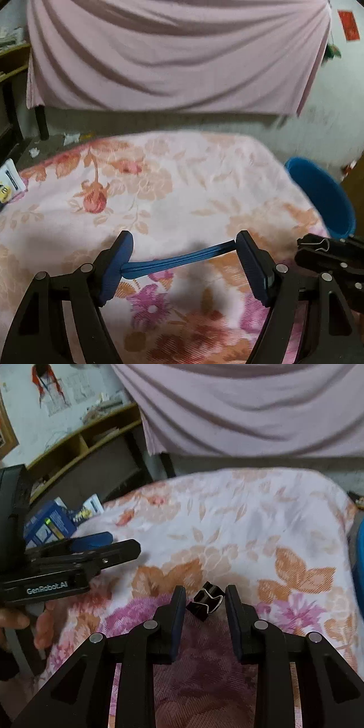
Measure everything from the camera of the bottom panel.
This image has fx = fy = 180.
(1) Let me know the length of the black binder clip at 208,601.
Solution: 2.6 cm
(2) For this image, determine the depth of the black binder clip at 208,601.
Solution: 11.7 cm
